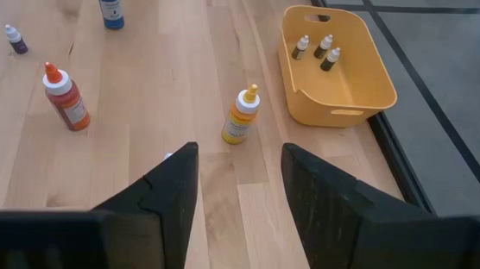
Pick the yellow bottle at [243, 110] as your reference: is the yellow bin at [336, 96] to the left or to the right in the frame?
Right.
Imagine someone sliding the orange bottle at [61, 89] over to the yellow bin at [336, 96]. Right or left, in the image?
Right.
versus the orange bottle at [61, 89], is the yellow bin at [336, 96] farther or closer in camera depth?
Farther.
